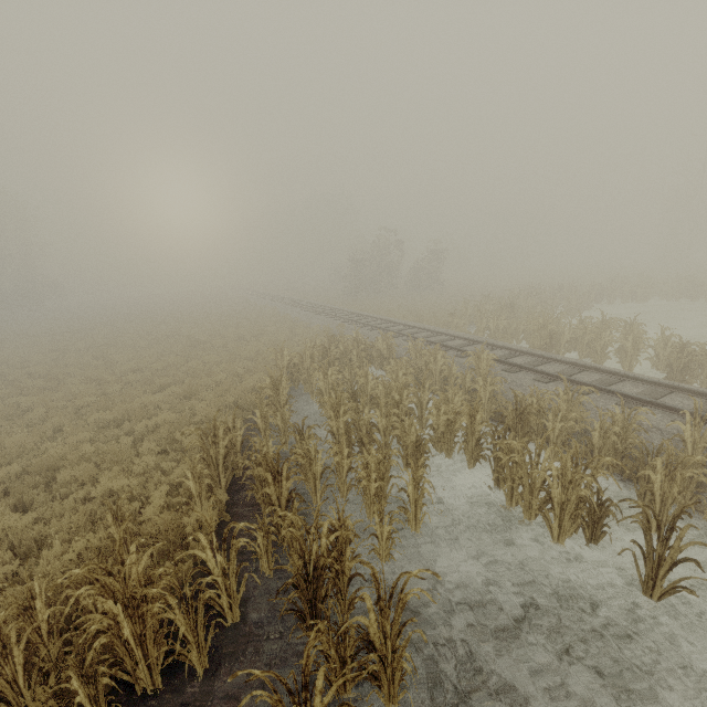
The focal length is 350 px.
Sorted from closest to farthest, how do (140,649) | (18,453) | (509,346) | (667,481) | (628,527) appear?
(140,649), (667,481), (628,527), (18,453), (509,346)

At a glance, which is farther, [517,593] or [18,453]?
[18,453]

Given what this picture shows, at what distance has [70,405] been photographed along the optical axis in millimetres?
13102

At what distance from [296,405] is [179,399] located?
4.61 m

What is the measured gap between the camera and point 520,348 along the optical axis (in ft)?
51.1

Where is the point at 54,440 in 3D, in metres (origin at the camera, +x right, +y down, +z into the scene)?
(-9.48, 2.75, 11.22)

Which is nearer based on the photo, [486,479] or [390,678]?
[390,678]

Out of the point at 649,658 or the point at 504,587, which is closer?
the point at 649,658

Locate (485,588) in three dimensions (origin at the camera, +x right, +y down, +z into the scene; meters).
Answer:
(2.06, 3.66, 5.51)

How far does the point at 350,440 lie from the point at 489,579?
3877mm

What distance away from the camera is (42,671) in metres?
4.29

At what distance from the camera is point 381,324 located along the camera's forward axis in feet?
73.4

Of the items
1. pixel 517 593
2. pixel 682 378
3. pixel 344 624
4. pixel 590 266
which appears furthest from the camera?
pixel 590 266

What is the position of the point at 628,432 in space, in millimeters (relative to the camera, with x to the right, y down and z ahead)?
(5721, 1646, 7367)

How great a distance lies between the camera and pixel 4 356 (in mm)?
22438

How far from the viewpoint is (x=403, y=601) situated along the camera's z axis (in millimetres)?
3916

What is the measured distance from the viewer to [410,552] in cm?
622

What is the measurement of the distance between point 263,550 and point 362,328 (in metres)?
16.6

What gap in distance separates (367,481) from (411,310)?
841 inches

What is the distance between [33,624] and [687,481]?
33.7 ft

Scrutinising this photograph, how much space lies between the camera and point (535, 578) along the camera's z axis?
222 inches

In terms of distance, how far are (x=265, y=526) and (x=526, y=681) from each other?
4018 mm
